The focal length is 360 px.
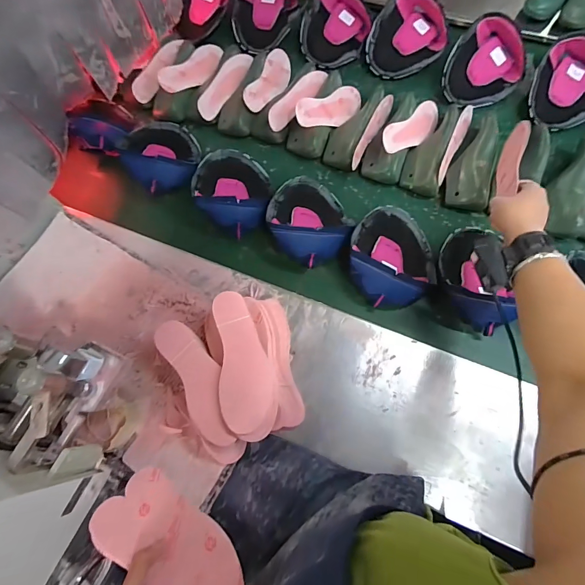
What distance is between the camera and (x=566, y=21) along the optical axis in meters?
0.817

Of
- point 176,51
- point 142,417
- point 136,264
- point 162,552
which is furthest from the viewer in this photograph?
point 176,51

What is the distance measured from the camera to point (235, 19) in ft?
2.991

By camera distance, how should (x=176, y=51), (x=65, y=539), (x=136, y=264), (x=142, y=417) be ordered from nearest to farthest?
(x=65, y=539) → (x=142, y=417) → (x=136, y=264) → (x=176, y=51)

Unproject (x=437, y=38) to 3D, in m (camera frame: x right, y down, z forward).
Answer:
(0.337, -0.590, 0.833)

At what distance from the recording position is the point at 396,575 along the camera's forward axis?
0.232 m

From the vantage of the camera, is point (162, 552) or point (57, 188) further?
point (57, 188)

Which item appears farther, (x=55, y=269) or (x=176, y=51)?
(x=176, y=51)

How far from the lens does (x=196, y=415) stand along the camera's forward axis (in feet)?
1.725

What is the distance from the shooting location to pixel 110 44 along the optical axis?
28.91 inches

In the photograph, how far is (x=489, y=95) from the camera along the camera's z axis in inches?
31.38

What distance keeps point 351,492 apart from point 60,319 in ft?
1.904

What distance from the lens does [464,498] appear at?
54.0 cm

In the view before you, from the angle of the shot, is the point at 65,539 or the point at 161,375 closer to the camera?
the point at 65,539

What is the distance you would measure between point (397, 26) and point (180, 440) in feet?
3.262

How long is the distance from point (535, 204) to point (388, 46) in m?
0.574

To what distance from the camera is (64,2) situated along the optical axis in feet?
2.072

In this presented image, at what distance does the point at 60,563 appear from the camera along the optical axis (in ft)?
1.647

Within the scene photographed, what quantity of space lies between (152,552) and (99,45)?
879 millimetres

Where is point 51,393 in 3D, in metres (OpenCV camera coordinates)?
(-0.279, 0.117, 0.415)

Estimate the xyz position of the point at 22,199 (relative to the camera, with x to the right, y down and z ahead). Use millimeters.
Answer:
(-508, -175, 676)

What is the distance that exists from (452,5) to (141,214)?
37.04 inches

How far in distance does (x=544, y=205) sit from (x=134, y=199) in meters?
0.748
